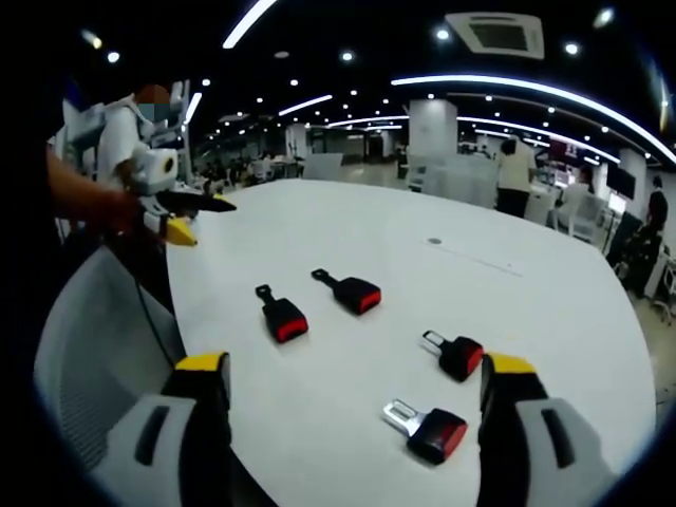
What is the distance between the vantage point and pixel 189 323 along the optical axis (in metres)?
0.307

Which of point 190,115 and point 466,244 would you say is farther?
point 190,115

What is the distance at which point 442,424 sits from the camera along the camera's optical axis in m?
0.148

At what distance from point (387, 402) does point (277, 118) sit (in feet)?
23.110

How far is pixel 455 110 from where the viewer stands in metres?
4.393

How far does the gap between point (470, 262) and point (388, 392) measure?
37.8cm

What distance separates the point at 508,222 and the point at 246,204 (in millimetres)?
1265

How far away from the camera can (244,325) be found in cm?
31.4

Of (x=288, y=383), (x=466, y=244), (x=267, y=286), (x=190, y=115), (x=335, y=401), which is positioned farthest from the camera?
(x=190, y=115)

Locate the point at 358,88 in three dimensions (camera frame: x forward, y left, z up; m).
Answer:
(4.299, -0.314, 4.170)

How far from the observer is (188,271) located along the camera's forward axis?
463 mm

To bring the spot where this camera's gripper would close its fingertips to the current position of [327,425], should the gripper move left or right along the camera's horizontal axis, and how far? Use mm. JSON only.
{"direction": "left", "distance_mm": 22}

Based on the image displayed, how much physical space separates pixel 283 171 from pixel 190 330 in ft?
18.872

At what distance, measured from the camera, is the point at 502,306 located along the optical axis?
322mm

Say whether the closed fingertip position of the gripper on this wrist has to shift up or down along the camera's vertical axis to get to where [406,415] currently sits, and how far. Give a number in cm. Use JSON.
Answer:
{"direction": "down", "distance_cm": 10.2}

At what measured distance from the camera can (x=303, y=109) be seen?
17.710 feet

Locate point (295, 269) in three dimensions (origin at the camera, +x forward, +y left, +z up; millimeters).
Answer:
(466, 108, -25)

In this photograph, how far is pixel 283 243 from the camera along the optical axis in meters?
0.590

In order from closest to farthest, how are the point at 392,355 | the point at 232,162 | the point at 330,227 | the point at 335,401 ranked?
1. the point at 335,401
2. the point at 392,355
3. the point at 330,227
4. the point at 232,162

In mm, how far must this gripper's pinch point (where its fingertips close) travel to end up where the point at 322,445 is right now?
131

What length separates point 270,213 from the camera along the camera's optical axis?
870 mm

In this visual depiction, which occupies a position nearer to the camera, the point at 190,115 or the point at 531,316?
the point at 531,316

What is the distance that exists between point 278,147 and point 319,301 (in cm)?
665.8

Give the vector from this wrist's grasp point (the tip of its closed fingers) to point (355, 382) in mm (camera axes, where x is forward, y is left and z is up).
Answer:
(106, -7, -85)

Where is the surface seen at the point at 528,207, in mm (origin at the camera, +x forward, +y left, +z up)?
(2107, -2369, 653)

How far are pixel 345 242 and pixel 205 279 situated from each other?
1.196ft

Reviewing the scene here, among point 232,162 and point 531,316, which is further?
point 232,162
